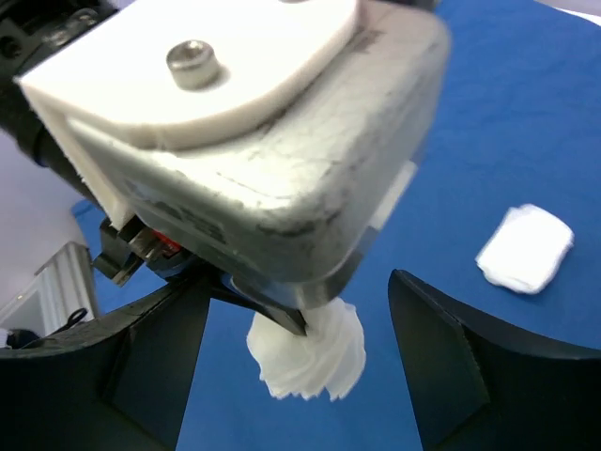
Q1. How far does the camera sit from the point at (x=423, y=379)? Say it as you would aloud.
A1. Four inches

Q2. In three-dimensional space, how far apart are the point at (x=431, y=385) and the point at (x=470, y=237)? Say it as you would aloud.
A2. Twelve inches

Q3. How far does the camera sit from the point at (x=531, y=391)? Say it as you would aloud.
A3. Two inches

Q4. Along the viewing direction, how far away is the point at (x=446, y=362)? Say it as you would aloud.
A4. Three inches

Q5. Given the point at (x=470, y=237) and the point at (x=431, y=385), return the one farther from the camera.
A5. The point at (x=470, y=237)

